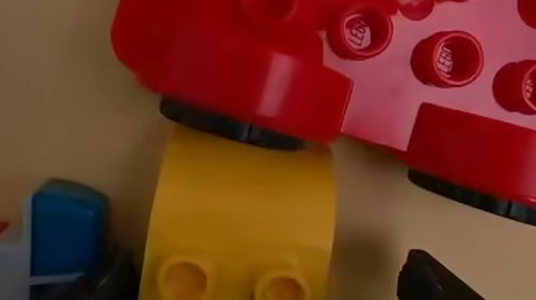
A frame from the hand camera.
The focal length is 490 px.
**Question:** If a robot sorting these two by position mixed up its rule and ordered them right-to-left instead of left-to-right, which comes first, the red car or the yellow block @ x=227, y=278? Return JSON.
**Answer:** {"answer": "the red car"}

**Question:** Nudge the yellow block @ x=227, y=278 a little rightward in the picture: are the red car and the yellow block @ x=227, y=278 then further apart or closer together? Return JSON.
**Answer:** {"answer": "closer together"}

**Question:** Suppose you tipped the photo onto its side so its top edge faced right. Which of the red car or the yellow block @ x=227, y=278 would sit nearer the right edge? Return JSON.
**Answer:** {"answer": "the red car"}

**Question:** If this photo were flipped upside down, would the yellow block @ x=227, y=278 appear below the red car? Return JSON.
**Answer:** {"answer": "no"}

